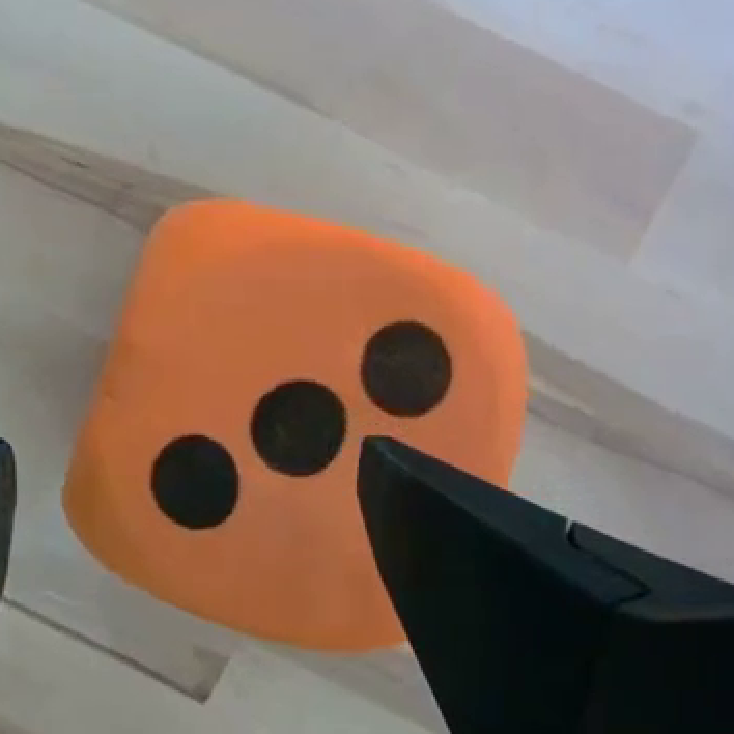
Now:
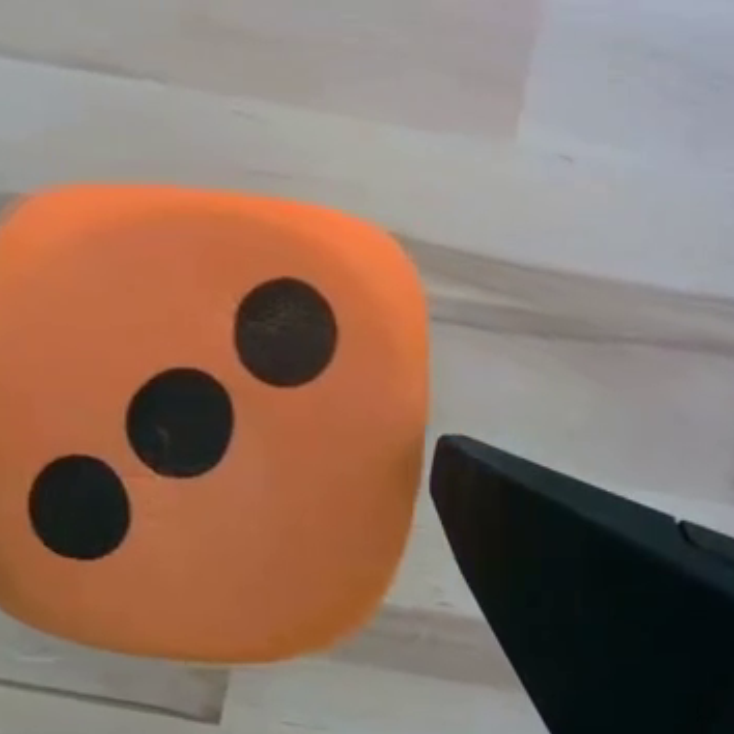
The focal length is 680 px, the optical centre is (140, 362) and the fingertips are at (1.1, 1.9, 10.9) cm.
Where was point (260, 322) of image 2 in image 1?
[385, 356]
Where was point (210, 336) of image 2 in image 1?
[341, 359]
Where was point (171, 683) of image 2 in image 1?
[179, 655]
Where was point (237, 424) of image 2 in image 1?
[346, 439]
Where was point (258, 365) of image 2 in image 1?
[376, 393]
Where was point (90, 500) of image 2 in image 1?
[205, 478]
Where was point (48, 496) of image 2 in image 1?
[170, 467]
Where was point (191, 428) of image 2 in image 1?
[306, 434]
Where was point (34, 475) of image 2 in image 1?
[161, 446]
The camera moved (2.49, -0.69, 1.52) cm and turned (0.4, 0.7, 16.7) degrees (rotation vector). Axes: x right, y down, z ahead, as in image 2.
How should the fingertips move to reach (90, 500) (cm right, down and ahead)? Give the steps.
Same point in image 1: (205, 478)
Lens distortion: small
Without the rotation = (205, 478) rotated by (-0.4, -0.7, -16.7) degrees = (228, 460)
Shift in x = 228 − 90 = 138 px
Pixels from centre = 228 − 140 = 88 px
Depth = (focal length × move right − pixels from centre × move ahead) ÷ shift = (680 × 2.49 − 88 × 1.52) ÷ 138 = (1693.2 − 133.76) ÷ 138 = 1559.44 ÷ 138 = 11.3 cm
Right of the camera = (x − centre x) × depth ÷ focal length = (90 − 140) × 11.3 ÷ 680 = -0.8 cm
Down from the camera = (y − centre y) × depth ÷ focal length = (500 − 362) × 11.3 ÷ 680 = 2.3 cm
Offset = (right, down, depth) − fingertips = (-0.8, 2.3, 11.3) − (1.1, 1.9, 10.9) = (-1.9, 0.4, 0.4) cm
Would closing now pinch that exact spot? yes
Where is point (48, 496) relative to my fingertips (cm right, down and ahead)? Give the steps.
Same point in image 1: (170, 467)
Lens distortion: small
Without the rotation = (170, 467) rotated by (-0.4, -0.7, -16.7) degrees = (191, 460)
Shift in x = 191 − 48 = 143 px
Pixels from centre = 191 − 140 = 51 px
Depth = (focal length × move right − pixels from centre × move ahead) ÷ shift = (680 × 2.49 − 51 × 1.52) ÷ 143 = (1693.2 − 77.52) ÷ 143 = 1615.68 ÷ 143 = 11.3 cm
Right of the camera = (x − centre x) × depth ÷ focal length = (48 − 140) × 11.3 ÷ 680 = -1.5 cm
Down from the camera = (y − centre y) × depth ÷ focal length = (496 − 362) × 11.3 ÷ 680 = 2.2 cm
Offset = (right, down, depth) − fingertips = (-1.5, 2.2, 11.3) − (1.1, 1.9, 10.9) = (-2.6, 0.3, 0.4) cm
Would closing now pinch that exact spot? maybe
